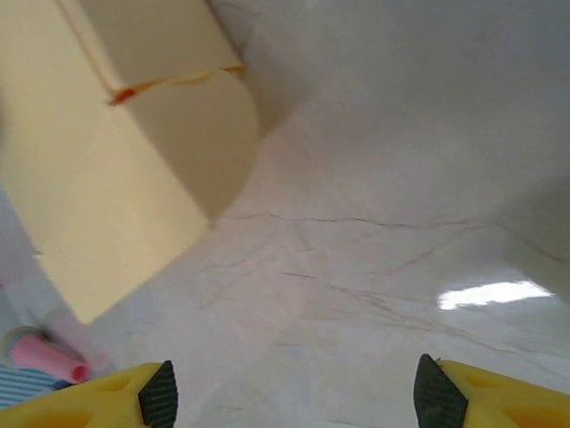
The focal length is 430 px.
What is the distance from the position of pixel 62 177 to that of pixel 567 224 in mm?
152

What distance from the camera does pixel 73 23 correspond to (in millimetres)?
109

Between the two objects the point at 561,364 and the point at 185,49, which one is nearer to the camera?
the point at 561,364

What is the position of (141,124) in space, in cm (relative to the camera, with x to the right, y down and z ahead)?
(-3.6, -2.2, 10.7)

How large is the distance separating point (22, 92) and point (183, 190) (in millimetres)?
83

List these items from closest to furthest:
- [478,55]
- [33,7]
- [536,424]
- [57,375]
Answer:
[536,424]
[478,55]
[33,7]
[57,375]

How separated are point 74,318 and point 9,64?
324 mm

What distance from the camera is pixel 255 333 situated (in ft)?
0.633

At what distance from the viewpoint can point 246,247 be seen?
172mm

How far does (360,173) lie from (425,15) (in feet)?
0.143

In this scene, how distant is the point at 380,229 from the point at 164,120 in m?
0.067

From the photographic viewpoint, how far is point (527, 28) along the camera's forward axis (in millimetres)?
82

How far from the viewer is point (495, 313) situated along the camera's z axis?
109 millimetres

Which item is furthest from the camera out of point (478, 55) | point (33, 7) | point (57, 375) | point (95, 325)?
point (57, 375)

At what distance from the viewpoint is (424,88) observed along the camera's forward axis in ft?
0.328

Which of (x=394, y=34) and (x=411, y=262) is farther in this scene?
(x=411, y=262)

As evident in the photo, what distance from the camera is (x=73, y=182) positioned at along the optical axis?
147 mm

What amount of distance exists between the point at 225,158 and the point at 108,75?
0.036m

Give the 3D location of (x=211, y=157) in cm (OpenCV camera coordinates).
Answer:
(-2.0, -1.5, 11.5)

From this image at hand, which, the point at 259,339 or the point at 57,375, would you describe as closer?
the point at 259,339

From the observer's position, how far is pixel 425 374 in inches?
3.35

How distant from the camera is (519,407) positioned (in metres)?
0.068

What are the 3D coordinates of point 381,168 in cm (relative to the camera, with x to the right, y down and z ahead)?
(2.6, -1.2, 11.6)
